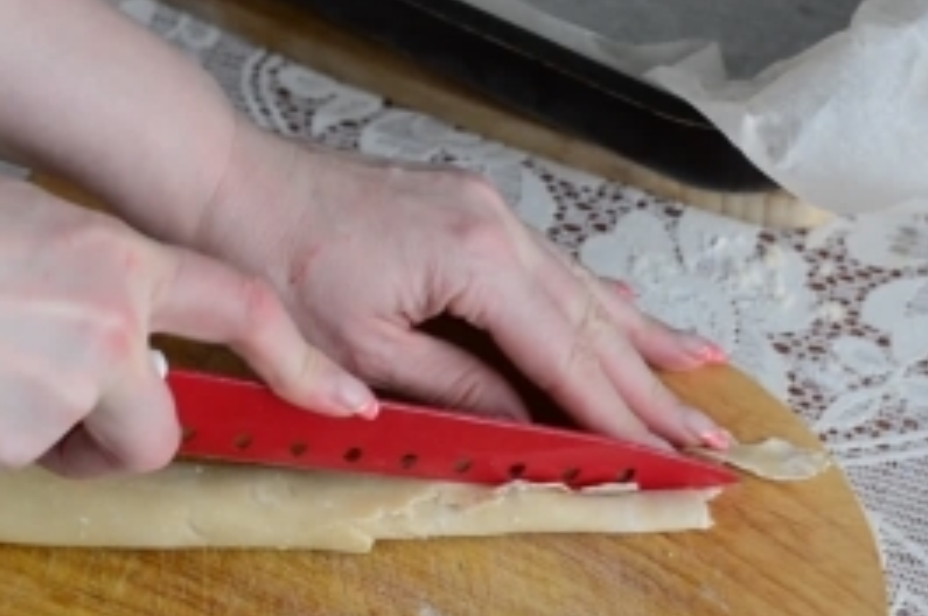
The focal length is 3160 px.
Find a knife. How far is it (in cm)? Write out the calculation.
Position in the image: (418, 446)
Edges: (180, 418), (733, 481)
Span in the image = √((733 − 180)² + (481 − 418)²) = 557 px
Physical span ≈ 17.2 cm
Distance from the camera = focal length × physical span / span in the image = 3160 × 17.2 / 557 = 97.6 cm
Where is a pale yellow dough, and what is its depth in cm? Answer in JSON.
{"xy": [159, 502], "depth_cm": 98.9}
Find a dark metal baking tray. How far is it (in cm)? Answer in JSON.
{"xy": [414, 15], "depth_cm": 110.1}
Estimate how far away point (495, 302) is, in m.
1.00
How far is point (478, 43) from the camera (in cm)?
109.6
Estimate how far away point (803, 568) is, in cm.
100.2
